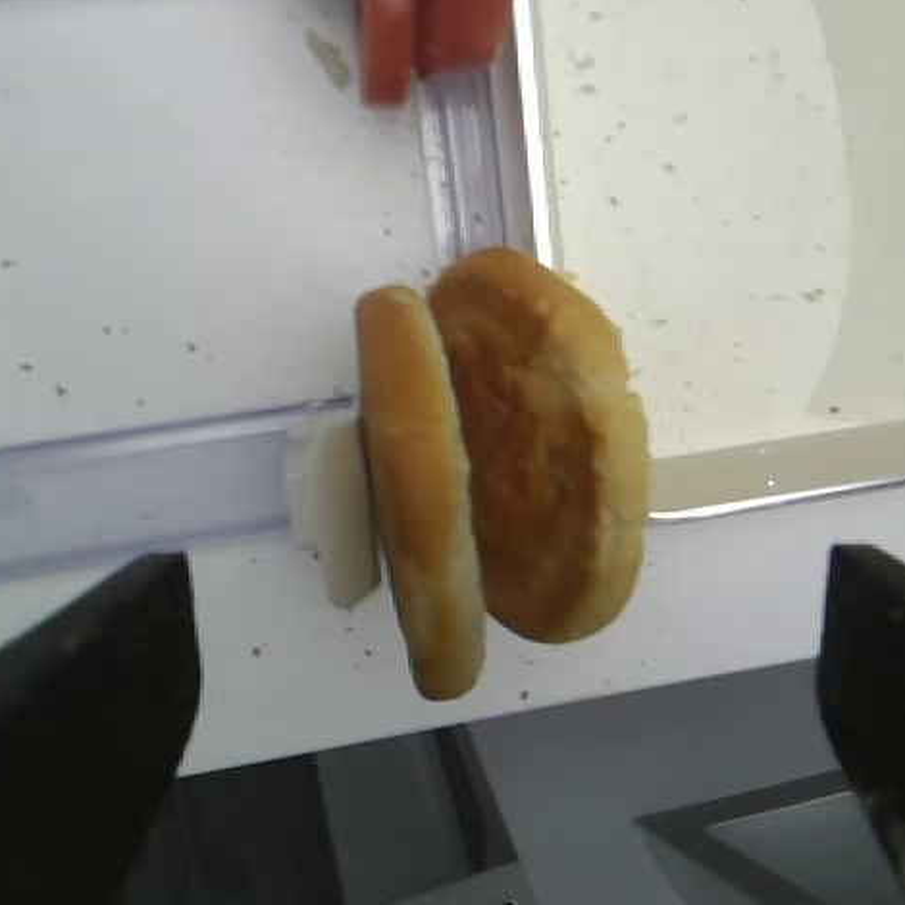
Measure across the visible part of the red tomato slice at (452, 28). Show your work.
Actual span ≈ 1.8 cm
Edge pixels: (418, 28), (509, 28)
Span in pixels = 509 - 418 = 91 px
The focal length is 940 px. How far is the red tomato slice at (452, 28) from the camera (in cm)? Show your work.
Depth = focal length · actual span / span in pixels = 940 · 1.8 / 91 = 18.6 cm
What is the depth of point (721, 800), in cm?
49.0
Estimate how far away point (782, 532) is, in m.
0.275
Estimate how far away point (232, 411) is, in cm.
24.4
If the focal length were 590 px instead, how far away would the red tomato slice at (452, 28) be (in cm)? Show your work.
Depth = focal length · actual span / span in pixels = 590 · 1.8 / 91 = 11.7 cm
